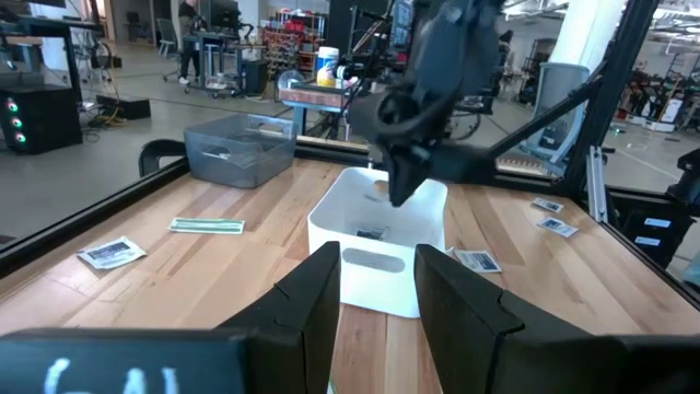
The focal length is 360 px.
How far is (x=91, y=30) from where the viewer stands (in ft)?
11.772

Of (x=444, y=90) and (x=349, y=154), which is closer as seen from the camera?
(x=444, y=90)

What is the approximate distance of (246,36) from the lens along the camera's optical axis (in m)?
4.302

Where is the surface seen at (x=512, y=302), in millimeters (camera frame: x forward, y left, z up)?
(69, -31, -20)

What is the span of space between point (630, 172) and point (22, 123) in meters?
5.029

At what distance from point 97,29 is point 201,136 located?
4.214 meters

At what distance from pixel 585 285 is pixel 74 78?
4.509 meters

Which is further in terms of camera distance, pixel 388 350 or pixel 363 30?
pixel 363 30

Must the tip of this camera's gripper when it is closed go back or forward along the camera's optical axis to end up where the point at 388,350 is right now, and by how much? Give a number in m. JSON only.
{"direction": "forward", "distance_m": 0.195}

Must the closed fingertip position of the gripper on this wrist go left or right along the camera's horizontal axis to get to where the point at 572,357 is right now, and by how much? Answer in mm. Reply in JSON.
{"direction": "right", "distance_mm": 17}

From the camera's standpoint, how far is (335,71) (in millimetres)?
1827

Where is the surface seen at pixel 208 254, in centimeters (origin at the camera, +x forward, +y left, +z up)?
(40.7, 16.6, -6.1)

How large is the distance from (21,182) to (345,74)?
7.980 feet

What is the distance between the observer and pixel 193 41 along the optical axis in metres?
4.338

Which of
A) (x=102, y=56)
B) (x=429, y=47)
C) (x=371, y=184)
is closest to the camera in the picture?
(x=429, y=47)

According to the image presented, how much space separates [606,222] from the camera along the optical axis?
0.617 meters

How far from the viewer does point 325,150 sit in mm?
779

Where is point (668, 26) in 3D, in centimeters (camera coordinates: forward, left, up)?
(377.2, -339.5, 187.0)

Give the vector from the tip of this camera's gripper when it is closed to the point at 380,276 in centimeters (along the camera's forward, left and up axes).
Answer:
(21.5, -1.5, -5.0)

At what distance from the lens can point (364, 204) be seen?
50.3 cm

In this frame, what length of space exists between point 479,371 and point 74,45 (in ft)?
16.485

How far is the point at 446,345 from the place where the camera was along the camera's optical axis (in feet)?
0.268

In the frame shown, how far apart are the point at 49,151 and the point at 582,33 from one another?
15.050 feet

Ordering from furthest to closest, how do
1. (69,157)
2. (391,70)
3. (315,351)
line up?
1. (69,157)
2. (391,70)
3. (315,351)

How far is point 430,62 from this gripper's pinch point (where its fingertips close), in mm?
222

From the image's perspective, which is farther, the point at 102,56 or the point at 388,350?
the point at 102,56

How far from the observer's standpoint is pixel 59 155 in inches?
114.67
